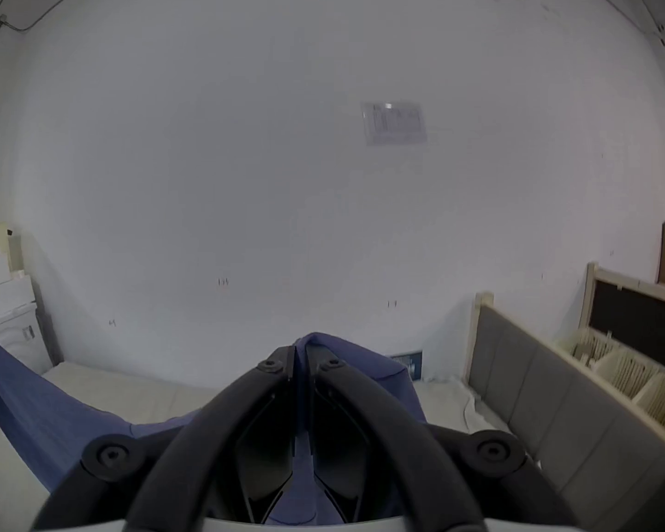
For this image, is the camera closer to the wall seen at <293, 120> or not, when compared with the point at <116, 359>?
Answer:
yes
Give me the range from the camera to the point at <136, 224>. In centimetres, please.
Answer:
84.5 centimeters
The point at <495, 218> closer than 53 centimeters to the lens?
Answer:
no
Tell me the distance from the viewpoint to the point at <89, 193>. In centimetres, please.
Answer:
79.9 centimeters
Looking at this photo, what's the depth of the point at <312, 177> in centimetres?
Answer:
85.1 centimeters
